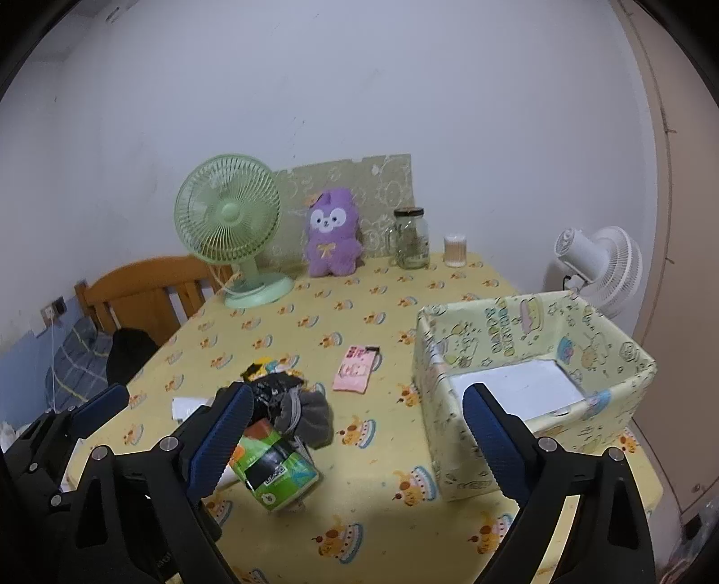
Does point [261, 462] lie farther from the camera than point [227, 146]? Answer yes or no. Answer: no
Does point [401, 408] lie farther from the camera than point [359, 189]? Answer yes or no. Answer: no
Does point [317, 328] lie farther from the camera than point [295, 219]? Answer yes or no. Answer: no
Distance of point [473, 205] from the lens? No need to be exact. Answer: 678 mm
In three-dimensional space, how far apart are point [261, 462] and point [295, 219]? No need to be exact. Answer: 655 mm
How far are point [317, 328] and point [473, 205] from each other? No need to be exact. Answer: 547 mm
